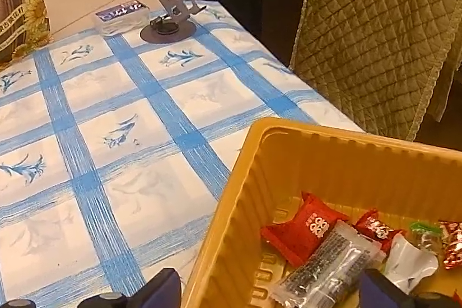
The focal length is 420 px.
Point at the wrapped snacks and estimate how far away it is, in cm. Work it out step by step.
Location: (326, 269)
Endpoints: (310, 256), (347, 292)
Size in the image = sqrt((347 - 310)^2 + (292 - 256)^2) = 52 px
Physical size: about 3.9 cm
Depth = focal length * physical size / size in the image = 420 * 3.9 / 52 = 31.5 cm
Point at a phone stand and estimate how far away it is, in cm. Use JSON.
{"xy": [168, 8], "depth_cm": 55.7}
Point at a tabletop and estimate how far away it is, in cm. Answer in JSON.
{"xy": [1, 168], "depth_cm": 39.6}
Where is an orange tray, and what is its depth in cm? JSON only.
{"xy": [393, 148], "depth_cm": 33.9}
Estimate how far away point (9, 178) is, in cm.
38.7
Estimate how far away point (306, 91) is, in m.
0.505
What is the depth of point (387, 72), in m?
0.865
